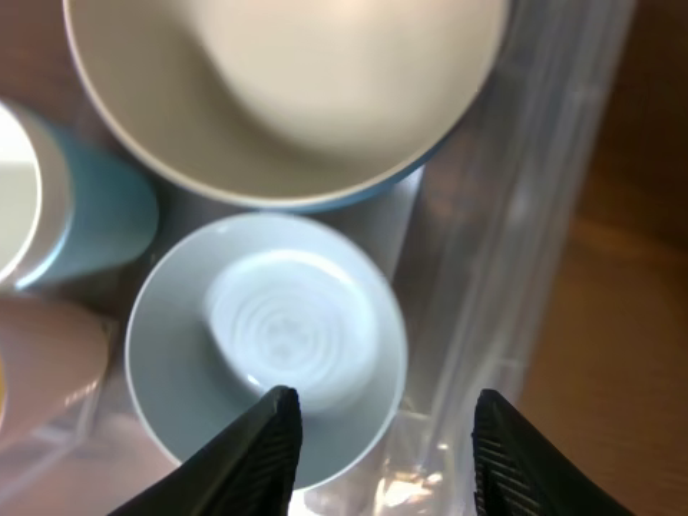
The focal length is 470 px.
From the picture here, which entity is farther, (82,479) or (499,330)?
(82,479)

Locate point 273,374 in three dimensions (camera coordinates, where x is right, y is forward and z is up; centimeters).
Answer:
(-3.7, 25.3, -6.2)

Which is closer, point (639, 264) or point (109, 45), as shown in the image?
point (109, 45)

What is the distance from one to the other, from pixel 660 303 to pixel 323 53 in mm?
230

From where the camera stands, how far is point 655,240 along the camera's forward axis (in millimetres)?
248

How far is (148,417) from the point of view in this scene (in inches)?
8.10

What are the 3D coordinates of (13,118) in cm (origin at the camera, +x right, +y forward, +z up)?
(-11.4, 17.0, 4.9)

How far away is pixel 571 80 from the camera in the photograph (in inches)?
10.04

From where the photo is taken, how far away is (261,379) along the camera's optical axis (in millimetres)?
253

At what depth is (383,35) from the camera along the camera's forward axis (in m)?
0.231

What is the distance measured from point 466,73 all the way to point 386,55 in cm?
7.1

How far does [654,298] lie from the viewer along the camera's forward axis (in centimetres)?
24.8

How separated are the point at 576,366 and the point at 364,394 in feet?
0.401

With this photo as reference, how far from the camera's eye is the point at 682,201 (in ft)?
0.810

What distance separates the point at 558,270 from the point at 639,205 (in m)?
0.059

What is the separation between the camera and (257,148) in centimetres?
22.7

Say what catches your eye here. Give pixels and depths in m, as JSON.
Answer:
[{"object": "large cream bowl", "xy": [285, 86], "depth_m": 0.242}, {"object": "wall", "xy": [529, 245], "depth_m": 0.256}, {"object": "pale blue bowl", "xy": [267, 337], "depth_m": 0.253}]
